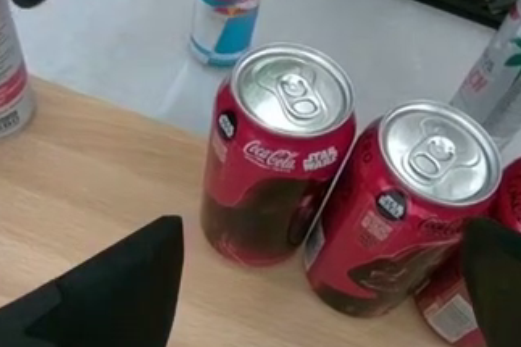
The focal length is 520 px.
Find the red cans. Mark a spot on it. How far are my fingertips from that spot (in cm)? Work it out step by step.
Where the fingertips would meet: at (319, 237), depth ≈ 11.0 cm
Red cans: at (279, 149), depth ≈ 21.4 cm
Ahead = object depth - fingertip depth = 21.4 - 11.0 = 10.4 cm
Right of the fingertips ≈ -0.6 cm
Down from the fingertips ≈ -1.8 cm
Total distance = √(ahead² + right² + down²) = √(10.4² + (-0.6)² + (-1.8)²) = 10.6 cm
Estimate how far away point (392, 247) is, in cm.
22.4
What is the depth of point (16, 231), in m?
0.290
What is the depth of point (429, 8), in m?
0.571
